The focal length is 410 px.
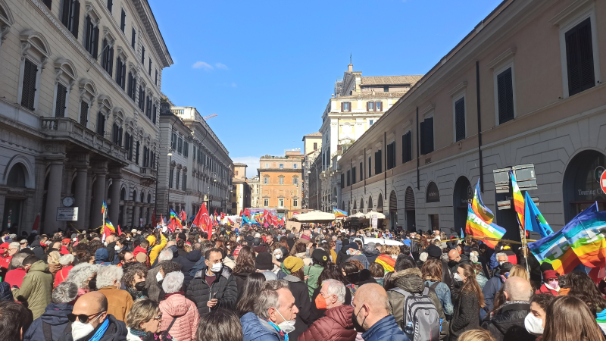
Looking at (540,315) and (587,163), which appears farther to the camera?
(587,163)

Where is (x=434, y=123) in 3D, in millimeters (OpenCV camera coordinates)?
(6967, -2510, 21938)

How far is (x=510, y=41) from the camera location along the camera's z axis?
1493cm

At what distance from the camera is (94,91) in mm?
24312

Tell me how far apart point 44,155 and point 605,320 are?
67.7ft

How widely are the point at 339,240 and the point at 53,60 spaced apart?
51.9 feet

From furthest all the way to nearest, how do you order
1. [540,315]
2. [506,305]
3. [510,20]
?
1. [510,20]
2. [506,305]
3. [540,315]

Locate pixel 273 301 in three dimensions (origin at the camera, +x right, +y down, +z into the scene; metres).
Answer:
(-0.26, 1.14, 3.62)

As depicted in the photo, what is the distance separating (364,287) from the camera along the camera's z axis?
3.45 metres

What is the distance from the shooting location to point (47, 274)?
604 cm

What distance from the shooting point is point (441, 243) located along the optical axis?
1365cm

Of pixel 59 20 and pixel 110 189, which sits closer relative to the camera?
pixel 59 20

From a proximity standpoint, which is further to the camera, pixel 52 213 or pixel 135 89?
pixel 135 89

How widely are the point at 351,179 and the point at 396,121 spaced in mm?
16154

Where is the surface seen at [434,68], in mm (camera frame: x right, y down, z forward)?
(6873, -5328, 21641)

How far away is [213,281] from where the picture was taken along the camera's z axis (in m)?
5.96

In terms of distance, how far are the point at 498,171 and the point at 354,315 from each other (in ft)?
43.8

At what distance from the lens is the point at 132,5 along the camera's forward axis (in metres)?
31.3

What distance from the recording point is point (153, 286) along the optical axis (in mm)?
6105

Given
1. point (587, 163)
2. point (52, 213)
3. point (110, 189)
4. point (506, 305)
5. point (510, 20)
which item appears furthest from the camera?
point (110, 189)

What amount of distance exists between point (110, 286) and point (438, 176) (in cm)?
1851

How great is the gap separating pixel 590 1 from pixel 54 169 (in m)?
21.0

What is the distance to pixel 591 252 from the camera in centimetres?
558
